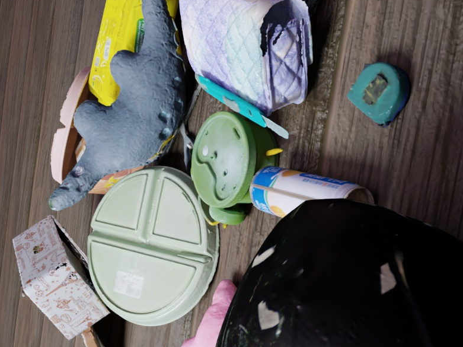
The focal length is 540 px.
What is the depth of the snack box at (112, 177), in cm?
94.6
